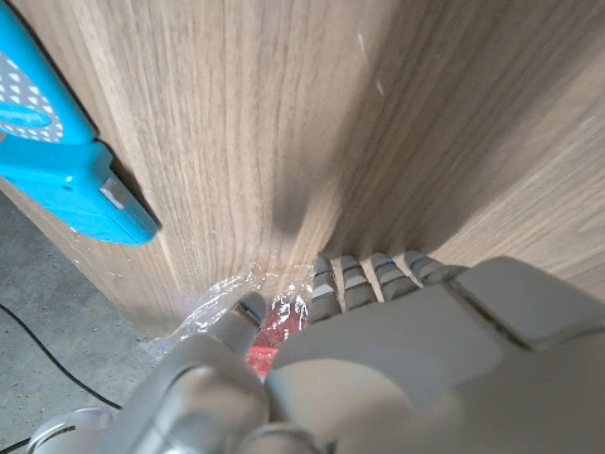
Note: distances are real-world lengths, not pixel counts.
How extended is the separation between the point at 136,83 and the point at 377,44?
4.17 inches

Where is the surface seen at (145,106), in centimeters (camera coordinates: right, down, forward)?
(-7.5, -5.3, 14.3)

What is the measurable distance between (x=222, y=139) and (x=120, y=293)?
0.324 m

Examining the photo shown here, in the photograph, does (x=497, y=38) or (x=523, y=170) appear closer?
(x=497, y=38)

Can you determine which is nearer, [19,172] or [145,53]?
[145,53]

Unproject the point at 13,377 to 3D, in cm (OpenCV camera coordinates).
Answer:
(-74.8, 36.2, 78.4)

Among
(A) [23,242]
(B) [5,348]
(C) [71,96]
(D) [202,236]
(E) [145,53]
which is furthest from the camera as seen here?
(A) [23,242]

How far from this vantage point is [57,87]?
13.6cm

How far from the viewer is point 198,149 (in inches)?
6.23

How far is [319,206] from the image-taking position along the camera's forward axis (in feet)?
0.581

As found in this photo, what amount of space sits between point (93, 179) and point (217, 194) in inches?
2.50

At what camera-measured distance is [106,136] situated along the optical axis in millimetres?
163

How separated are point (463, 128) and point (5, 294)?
1203mm

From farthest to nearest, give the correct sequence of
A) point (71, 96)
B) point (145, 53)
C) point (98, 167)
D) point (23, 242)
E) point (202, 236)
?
1. point (23, 242)
2. point (202, 236)
3. point (98, 167)
4. point (71, 96)
5. point (145, 53)

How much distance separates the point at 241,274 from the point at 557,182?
0.237 metres

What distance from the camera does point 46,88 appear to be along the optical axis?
134mm

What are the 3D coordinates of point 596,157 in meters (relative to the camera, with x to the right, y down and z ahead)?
(0.134, -0.029, 0.118)

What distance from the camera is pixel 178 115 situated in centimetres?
14.3

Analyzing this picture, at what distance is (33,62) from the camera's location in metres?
0.126

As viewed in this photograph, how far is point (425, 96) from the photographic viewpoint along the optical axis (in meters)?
0.113

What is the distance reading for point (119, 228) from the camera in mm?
198

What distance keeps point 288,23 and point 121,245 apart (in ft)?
0.797

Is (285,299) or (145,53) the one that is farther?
(285,299)
